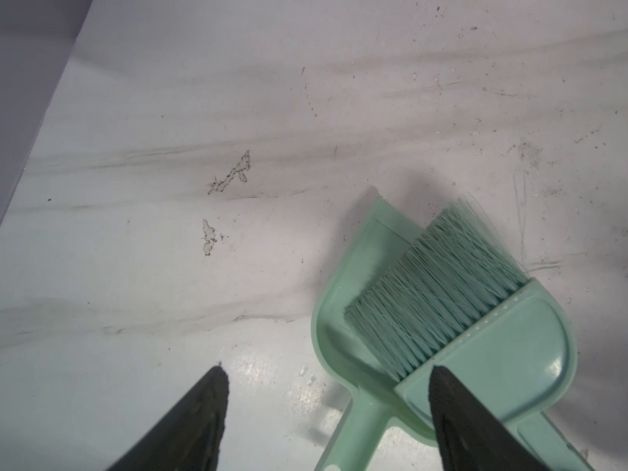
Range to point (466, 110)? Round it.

9 inches

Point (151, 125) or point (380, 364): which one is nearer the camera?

point (380, 364)

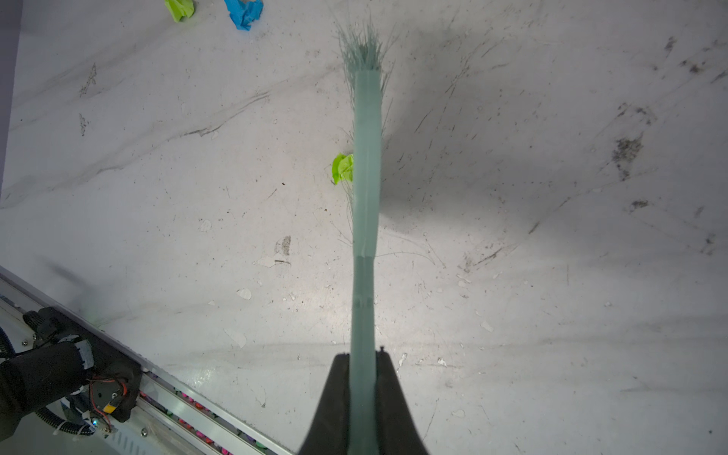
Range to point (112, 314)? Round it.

13 inches

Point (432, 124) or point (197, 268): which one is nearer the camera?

point (432, 124)

